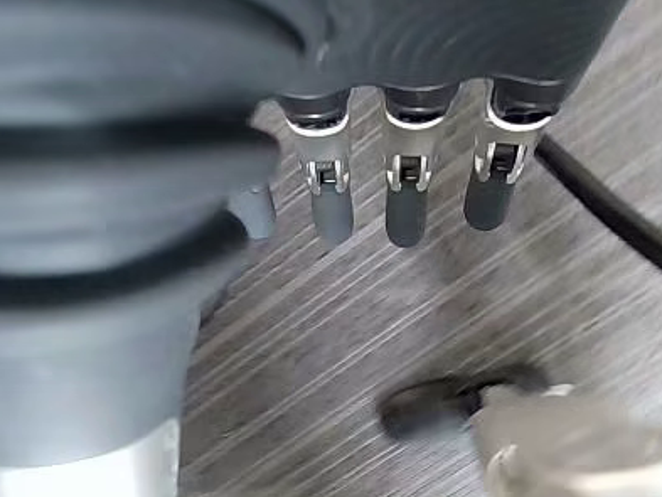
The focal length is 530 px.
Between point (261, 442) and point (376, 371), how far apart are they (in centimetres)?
16.8

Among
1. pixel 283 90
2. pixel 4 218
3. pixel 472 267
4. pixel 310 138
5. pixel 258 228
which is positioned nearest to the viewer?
pixel 4 218

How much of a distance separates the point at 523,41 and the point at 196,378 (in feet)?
2.030

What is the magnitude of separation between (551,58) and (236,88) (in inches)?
2.33

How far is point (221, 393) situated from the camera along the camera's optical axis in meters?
0.633

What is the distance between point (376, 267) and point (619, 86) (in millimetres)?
304

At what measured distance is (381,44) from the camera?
74 mm

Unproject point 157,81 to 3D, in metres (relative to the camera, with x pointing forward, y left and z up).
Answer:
(0.049, 0.015, 0.014)

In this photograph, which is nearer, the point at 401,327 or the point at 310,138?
the point at 310,138

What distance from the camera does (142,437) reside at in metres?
0.069

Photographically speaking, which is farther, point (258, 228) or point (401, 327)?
point (401, 327)

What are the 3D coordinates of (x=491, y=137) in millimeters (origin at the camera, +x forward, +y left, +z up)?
(161, -48, 33)

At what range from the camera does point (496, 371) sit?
0.569m

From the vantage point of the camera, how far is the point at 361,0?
0.065 metres

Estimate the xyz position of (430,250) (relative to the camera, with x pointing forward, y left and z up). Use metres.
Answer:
(0.579, -0.110, -0.003)

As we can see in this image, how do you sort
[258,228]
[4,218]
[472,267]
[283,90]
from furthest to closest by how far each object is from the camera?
[472,267]
[258,228]
[283,90]
[4,218]

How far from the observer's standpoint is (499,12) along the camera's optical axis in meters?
0.074

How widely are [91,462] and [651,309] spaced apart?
23.56 inches

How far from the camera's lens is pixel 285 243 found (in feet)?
2.005

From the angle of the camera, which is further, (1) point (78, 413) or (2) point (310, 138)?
(2) point (310, 138)

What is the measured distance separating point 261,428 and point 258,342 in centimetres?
10.6

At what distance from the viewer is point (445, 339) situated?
57.9 centimetres

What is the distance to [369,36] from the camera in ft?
0.236
